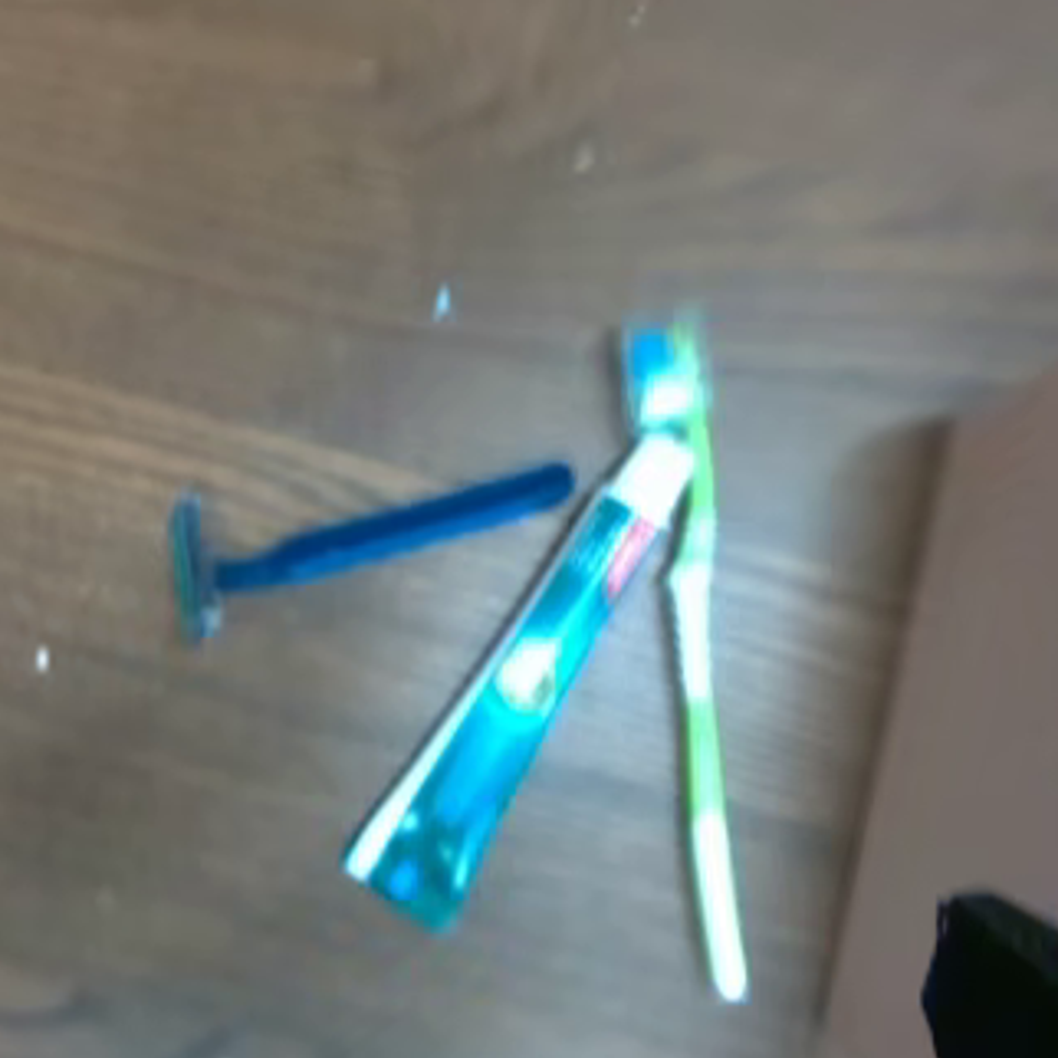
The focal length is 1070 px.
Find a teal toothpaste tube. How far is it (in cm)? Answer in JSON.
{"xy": [415, 855], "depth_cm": 28.8}
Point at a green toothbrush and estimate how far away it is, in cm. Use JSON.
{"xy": [662, 349], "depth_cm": 30.6}
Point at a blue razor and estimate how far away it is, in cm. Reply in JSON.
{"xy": [386, 533], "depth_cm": 30.3}
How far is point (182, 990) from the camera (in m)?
0.290
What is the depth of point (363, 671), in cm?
30.2
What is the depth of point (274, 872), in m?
0.294
